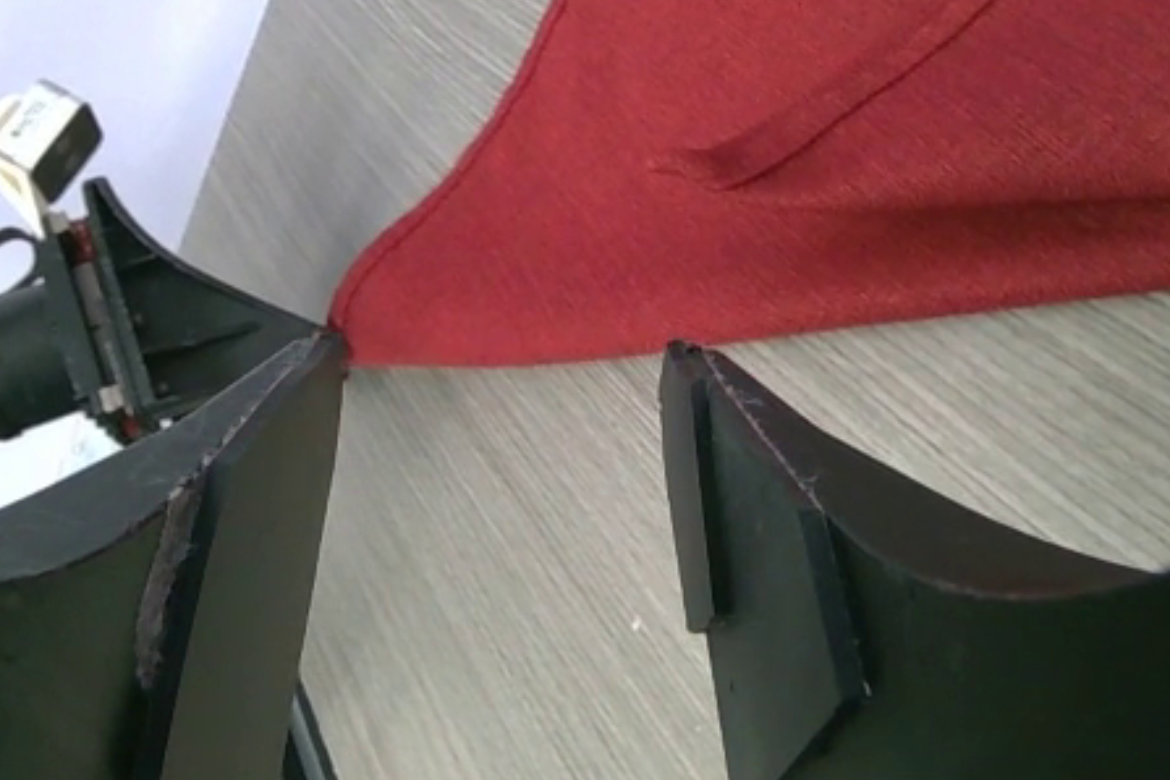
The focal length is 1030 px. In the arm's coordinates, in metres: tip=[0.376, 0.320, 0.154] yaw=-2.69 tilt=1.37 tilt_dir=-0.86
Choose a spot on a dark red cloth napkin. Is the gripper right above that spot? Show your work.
Dark red cloth napkin: at (954, 6)
Where the gripper would land: (979, 464)
Error right in the image ≈ 0.018 m (as if seen from straight overhead; perspective puts the point's pixel left of the landing spot)
Error up in the image ≈ 0.106 m
Image right, in the arm's axes = (cos(yaw), sin(yaw)) = (cos(-2.69), sin(-2.69)) = (-0.900, -0.436)
Image up, in the arm's axes = (-sin(yaw), cos(yaw)) = (0.436, -0.900)
Move = error right × image right + error up × image up = 0.018 × (-0.900, -0.436) + 0.106 × (0.436, -0.900) = (0.030, -0.103) m
New position = tip + move = (0.376, 0.320) + (0.030, -0.103) = (0.406, 0.217) m
Length of the move = √(0.030² + (-0.103)²) = 0.107 m
Lined up (within 0.02 m)? 0.107 ≥ 0.02, so no
